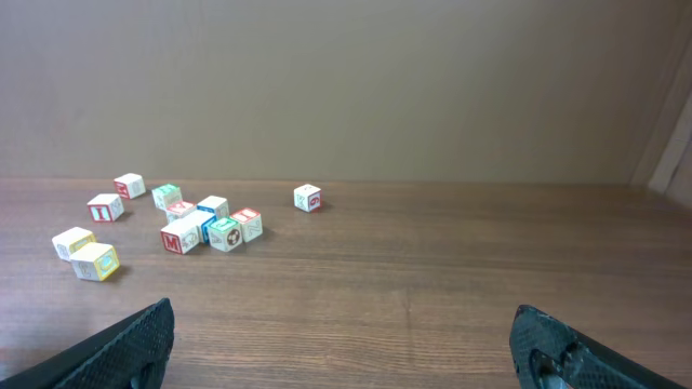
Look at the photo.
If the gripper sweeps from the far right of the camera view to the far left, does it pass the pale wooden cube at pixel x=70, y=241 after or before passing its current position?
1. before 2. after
2

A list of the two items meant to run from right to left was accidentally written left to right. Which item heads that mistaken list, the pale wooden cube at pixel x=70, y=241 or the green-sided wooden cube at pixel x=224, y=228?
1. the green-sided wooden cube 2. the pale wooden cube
2

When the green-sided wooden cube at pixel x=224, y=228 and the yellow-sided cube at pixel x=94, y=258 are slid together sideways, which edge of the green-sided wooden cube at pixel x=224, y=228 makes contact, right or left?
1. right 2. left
2

